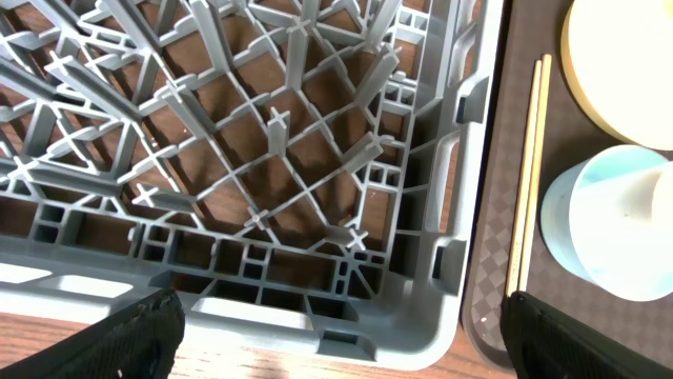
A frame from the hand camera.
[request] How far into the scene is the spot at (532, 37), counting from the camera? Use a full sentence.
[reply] In camera coordinates, the spot at (532, 37) has a depth of 0.314 m.
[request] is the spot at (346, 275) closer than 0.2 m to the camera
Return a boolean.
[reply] False
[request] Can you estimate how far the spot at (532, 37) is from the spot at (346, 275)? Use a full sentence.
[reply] distance from the spot at (346, 275) to the spot at (532, 37) is roughly 0.275 m
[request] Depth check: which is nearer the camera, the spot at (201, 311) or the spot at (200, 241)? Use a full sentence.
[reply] The spot at (201, 311) and the spot at (200, 241) differ in depth, and the closer of them is the spot at (201, 311).
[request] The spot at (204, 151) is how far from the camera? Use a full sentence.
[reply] Relative to the camera, the spot at (204, 151) sits at a depth of 0.256 m.
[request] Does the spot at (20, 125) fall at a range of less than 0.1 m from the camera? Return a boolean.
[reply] False
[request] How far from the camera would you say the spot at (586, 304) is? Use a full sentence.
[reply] Relative to the camera, the spot at (586, 304) sits at a depth of 0.298 m.
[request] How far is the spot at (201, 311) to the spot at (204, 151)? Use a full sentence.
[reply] A string stretched from the spot at (201, 311) to the spot at (204, 151) would measure 0.123 m.
